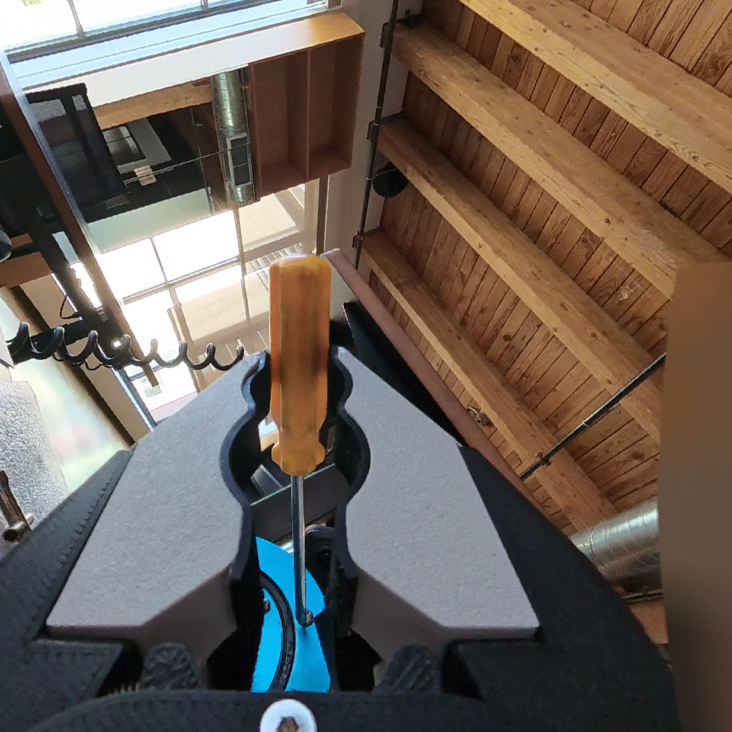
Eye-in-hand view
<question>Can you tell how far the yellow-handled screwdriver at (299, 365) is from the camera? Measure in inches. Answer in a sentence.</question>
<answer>The range from the camera to the yellow-handled screwdriver at (299, 365) is 5.4 inches.</answer>
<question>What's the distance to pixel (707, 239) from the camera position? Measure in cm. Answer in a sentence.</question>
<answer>The distance between the lens and pixel (707, 239) is 269.0 centimeters.</answer>
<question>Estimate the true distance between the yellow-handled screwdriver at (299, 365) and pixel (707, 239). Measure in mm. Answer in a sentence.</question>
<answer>The direct distance between the yellow-handled screwdriver at (299, 365) and pixel (707, 239) works out to 3117 millimeters.</answer>
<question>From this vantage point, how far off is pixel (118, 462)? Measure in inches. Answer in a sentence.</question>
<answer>The camera is separated from pixel (118, 462) by 3.4 inches.</answer>
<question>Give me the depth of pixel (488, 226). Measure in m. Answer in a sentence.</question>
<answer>Pixel (488, 226) sits 3.649 meters from the camera.</answer>
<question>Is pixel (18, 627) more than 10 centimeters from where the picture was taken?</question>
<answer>No.</answer>
